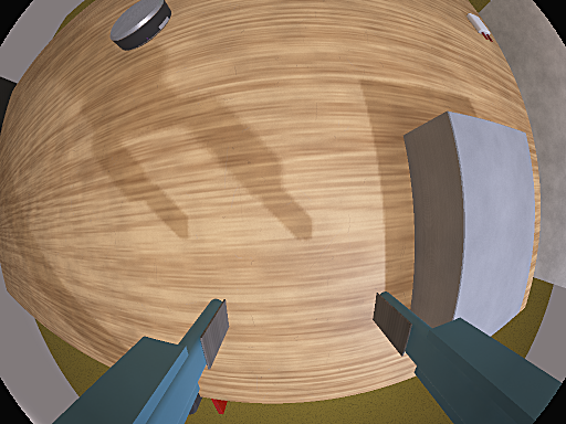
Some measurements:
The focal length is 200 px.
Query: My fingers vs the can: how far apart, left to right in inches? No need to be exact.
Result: 7 in left
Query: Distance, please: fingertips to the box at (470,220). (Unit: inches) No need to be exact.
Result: 5 in
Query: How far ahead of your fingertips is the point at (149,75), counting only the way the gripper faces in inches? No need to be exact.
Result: 2 in
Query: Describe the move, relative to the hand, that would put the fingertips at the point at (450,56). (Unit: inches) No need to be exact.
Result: 8 in right, 10 in up, 2 in forward
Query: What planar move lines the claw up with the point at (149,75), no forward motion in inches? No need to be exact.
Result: 6 in left, 8 in up
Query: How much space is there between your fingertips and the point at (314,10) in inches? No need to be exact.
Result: 11 in
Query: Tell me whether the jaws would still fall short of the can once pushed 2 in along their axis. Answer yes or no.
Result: no
